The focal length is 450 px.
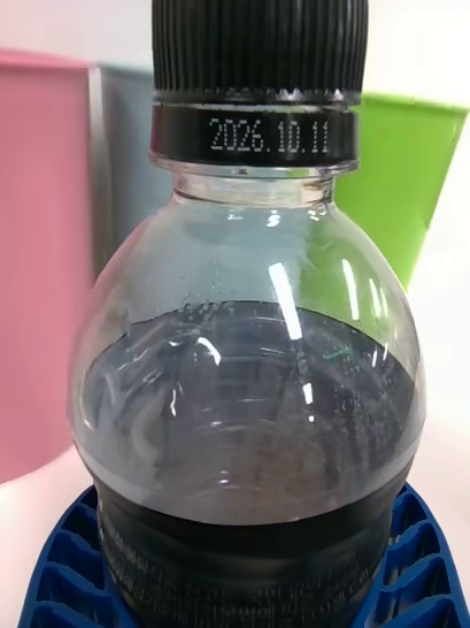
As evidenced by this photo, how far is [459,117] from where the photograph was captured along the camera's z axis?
351 millimetres

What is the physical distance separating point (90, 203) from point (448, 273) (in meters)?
0.569

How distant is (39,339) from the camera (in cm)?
24.0

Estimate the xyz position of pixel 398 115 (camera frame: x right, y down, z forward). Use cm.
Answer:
(12.3, -14.9, 33.9)

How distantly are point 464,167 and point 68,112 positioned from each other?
0.605 meters

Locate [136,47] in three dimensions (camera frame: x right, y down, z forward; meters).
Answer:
(-0.076, -0.206, 0.357)

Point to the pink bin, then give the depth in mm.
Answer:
(25, 268), 217 mm

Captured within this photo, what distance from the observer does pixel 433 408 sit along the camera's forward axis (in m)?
0.371

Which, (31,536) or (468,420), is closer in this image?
(31,536)

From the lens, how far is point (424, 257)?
0.703m

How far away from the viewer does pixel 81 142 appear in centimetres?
23.4

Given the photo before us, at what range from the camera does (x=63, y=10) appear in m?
0.323

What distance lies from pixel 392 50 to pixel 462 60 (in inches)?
4.94

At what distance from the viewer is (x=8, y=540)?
0.776ft

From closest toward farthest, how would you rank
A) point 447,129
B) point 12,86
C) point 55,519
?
1. point 12,86
2. point 55,519
3. point 447,129

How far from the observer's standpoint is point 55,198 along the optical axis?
220 millimetres

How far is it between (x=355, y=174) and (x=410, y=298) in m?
0.262

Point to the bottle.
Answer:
(249, 382)

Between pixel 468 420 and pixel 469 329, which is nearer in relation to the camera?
pixel 468 420
